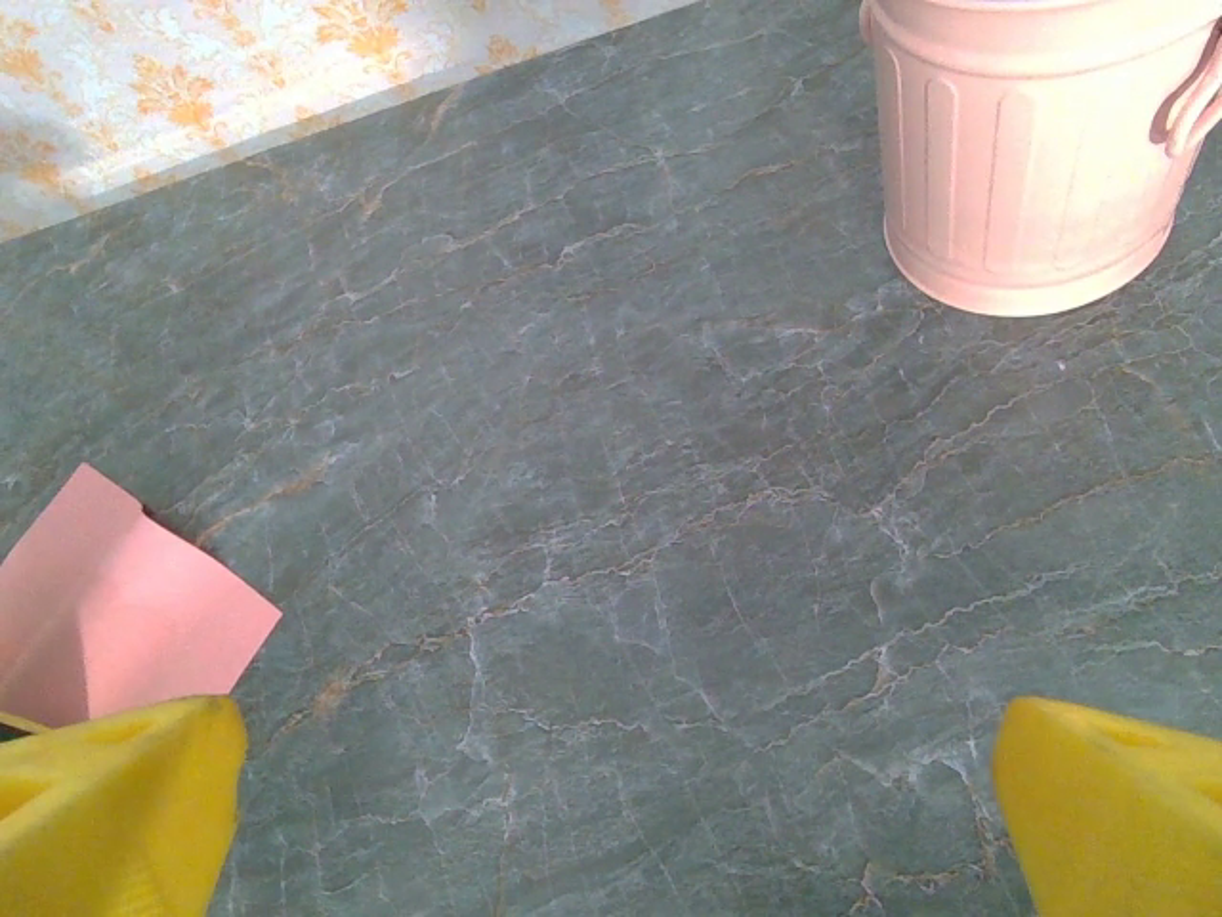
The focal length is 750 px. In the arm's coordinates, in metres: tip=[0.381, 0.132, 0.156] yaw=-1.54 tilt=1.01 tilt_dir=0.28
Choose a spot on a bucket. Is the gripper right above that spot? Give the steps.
Bucket: at (1032, 153)
Where the gripper would land: (805, 808)
Error right in the image ≈ 0.089 m
Error up in the image ≈ 0.147 m
Image right, in the arm's axes = (cos(yaw), sin(yaw)) = (cos(-1.54), sin(-1.54)) = (0.031, -1.000)
Image up, in the arm's axes = (-sin(yaw), cos(yaw)) = (1.000, 0.031)
Move = error right × image right + error up × image up = 0.089 × (0.031, -1.000) + 0.147 × (1.000, 0.031) = (0.150, -0.084) m
Goal = tip + move = (0.381, 0.132) + (0.150, -0.084) = (0.531, 0.048) m
Distance to move = √(0.150² + (-0.084)²) = 0.172 m
Lined up (within 0.02 m)? 0.172 ≥ 0.02, so no
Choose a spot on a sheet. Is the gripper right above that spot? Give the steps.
Sheet: at (115, 612)
Where the gripper would land: (805, 808)
Error right in the image ≈ -0.297 m
Error up in the image ≈ 0.087 m
Image right, in the arm's axes = (cos(yaw), sin(yaw)) = (cos(-1.54), sin(-1.54)) = (0.031, -1.000)
Image up, in the arm's axes = (-sin(yaw), cos(yaw)) = (1.000, 0.031)
Move = error right × image right + error up × image up = -0.297 × (0.031, -1.000) + 0.087 × (1.000, 0.031) = (0.078, 0.300) m
Goal = tip + move = (0.381, 0.132) + (0.078, 0.300) = (0.459, 0.432) m
Distance to move = √(0.078² + 0.300²) = 0.310 m
Lined up (within 0.02 m)? 0.310 ≥ 0.02, so no
